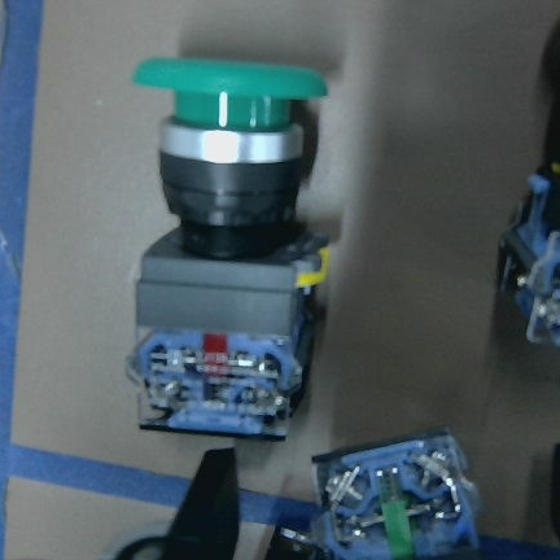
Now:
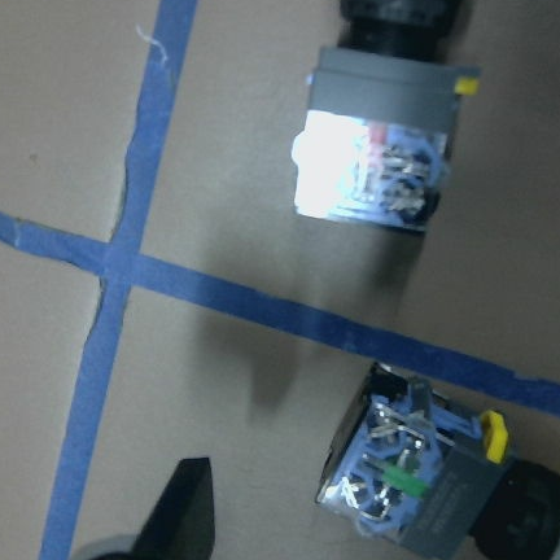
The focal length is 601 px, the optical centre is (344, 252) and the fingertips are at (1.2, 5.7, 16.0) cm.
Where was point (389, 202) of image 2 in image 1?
[242, 409]
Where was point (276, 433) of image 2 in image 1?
out of view
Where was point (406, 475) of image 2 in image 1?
out of view
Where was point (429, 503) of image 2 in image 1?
out of view
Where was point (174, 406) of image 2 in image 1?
out of view
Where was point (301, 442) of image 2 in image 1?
out of view
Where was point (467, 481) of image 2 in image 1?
out of view
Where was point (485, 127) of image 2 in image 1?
[358, 283]
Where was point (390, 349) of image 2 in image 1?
[290, 515]
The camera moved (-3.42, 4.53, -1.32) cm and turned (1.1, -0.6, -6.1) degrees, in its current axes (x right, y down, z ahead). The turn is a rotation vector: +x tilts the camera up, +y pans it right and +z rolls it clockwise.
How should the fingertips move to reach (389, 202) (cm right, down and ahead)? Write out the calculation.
In image 1: (242, 409)
Lens distortion: small
Corrected for the turn = (242, 409) rotated by (-1.1, 0.6, 6.1) degrees = (231, 410)
Shift in y = 410 - 202 = 208 px
Pixels from centre = 410 - 252 = 158 px
Depth = (focal length * move down - pixels from centre * move ahead) / shift = (601 * 4.53 - 158 * (-1.32)) / 208 = (2722.53 - (-208.56)) / 208 = 2931.09 / 208 = 14.1 cm
Right of the camera = (x - centre x) * depth / focal length = (389 - 344) * 14.1 / 601 = 1.1 cm
Down from the camera = (y - centre y) * depth / focal length = (202 - 252) * 14.1 / 601 = -1.2 cm
Offset = (right, down, depth) - fingertips = (1.1, -1.2, 14.1) - (1.2, 5.7, 16.0) = (-0.1, -6.9, -1.9) cm
If I closed now, would that point be between the fingertips? no
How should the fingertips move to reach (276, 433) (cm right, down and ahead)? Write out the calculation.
In image 1: out of view, so can't triangulate
Estimated depth ≈ 18.6 cm
Right of the camera = (x - centre x) * depth / focal length = (276 - 344) * 18.6 / 601 = -2.1 cm
Down from the camera = (y - centre y) * depth / focal length = (433 - 252) * 18.6 / 601 = 5.6 cm
Offset = (right, down, depth) - fingertips = (-2.1, 5.6, 18.6) - (1.2, 5.7, 16.0) = (-3.3, -0.1, 2.6) cm
If I closed now, would that point be between the fingertips? no
